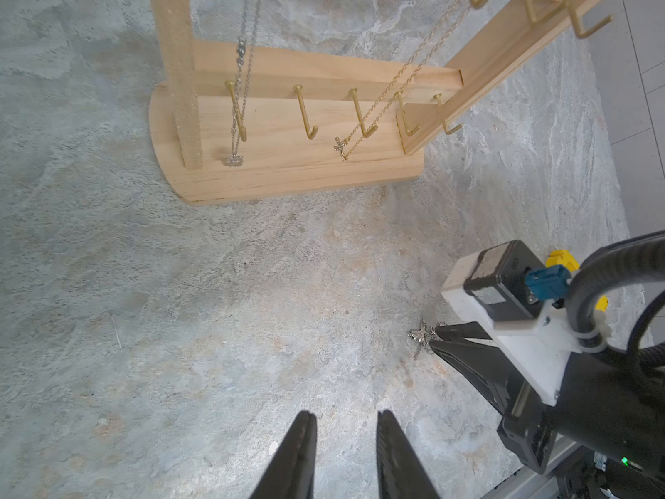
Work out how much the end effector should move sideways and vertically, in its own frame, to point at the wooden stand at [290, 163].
left by 4.9 cm / up by 5.0 cm
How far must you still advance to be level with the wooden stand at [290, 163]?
18.7 cm
